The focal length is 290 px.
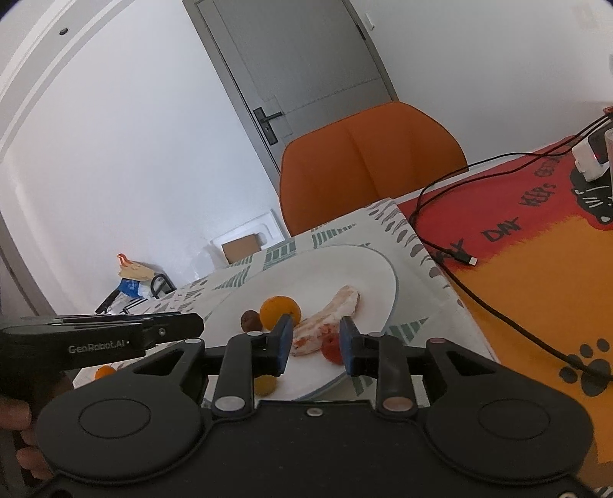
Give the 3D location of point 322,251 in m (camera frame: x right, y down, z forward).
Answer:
(0.008, -0.003, 0.321)

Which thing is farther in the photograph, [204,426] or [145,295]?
[145,295]

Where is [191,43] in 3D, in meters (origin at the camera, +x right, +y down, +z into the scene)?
(-0.755, -1.280, 1.270)

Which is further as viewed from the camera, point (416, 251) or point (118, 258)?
point (118, 258)

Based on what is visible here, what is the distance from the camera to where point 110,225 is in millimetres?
1722

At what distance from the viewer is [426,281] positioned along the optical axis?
235 millimetres

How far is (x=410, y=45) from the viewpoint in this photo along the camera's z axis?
95.4 cm

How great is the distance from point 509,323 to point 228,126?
5.573 feet

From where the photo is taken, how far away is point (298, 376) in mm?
214

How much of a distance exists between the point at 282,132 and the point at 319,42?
602 mm

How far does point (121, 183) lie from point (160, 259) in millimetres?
624

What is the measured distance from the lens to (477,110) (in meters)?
0.793

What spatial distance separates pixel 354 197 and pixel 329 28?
1293 mm

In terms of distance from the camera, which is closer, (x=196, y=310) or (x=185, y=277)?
(x=196, y=310)

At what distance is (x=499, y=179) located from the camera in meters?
0.375

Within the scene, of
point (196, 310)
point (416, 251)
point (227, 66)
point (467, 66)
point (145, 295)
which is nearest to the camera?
point (416, 251)

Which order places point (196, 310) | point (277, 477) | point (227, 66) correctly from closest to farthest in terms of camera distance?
point (277, 477), point (196, 310), point (227, 66)

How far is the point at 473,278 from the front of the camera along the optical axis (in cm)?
23.5

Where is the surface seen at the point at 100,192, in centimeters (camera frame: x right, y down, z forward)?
(-155.8, -44.7, 161.7)

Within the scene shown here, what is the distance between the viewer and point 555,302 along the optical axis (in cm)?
16.3

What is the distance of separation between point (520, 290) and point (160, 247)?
6.747 ft

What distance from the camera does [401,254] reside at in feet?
0.973

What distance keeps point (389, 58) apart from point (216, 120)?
3.452 feet
